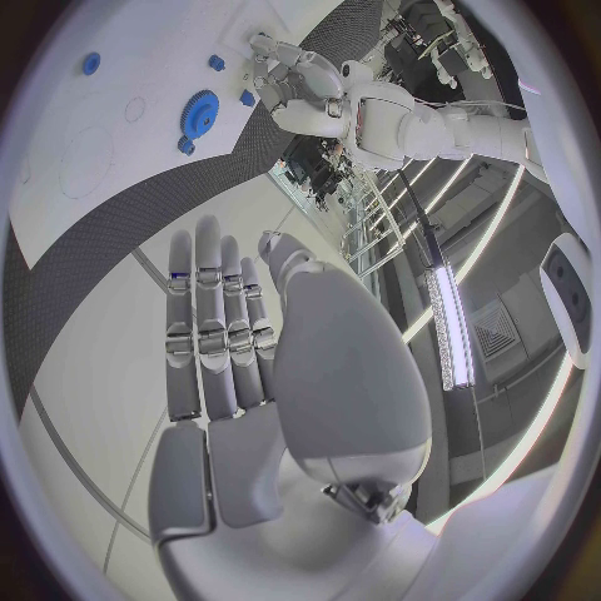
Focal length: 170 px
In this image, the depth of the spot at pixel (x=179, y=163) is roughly 0.6 ft.
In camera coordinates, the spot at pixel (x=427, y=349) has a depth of 5.9 ft.
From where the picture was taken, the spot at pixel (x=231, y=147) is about 1.0 ft away.
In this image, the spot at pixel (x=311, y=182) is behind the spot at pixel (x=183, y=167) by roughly 5.1 ft.
